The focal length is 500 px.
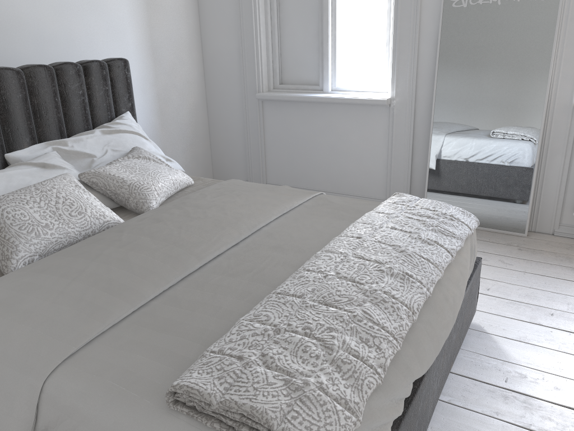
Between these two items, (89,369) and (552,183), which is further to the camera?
(552,183)

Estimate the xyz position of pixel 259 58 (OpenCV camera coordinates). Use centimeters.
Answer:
(-21, -121, 389)

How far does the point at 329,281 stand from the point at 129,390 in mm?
601

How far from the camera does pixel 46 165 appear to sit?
2.27 m

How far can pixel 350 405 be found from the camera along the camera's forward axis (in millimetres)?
1027

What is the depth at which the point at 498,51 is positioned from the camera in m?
2.99

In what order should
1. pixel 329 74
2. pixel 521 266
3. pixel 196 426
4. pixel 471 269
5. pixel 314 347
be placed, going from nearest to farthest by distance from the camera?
pixel 196 426
pixel 314 347
pixel 471 269
pixel 521 266
pixel 329 74

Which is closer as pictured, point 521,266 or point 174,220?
point 174,220

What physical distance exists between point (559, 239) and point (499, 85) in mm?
1031

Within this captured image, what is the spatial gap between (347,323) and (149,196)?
4.24 ft

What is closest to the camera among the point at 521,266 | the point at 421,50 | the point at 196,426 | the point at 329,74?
the point at 196,426

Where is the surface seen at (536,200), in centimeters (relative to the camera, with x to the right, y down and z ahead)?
(159, -8, 317)

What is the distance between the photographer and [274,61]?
3951 mm

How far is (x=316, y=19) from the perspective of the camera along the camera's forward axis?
3721mm

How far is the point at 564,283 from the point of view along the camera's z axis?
102 inches

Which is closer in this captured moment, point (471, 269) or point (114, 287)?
point (114, 287)

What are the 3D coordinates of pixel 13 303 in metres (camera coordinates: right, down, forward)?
(-0.80, 0.26, 1.45)

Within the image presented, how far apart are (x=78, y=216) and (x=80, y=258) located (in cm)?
32

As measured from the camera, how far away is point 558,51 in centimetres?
286

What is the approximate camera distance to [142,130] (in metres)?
2.83

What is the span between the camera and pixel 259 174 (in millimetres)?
4235

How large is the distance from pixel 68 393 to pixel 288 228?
1016 mm

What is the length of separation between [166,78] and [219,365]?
3181mm
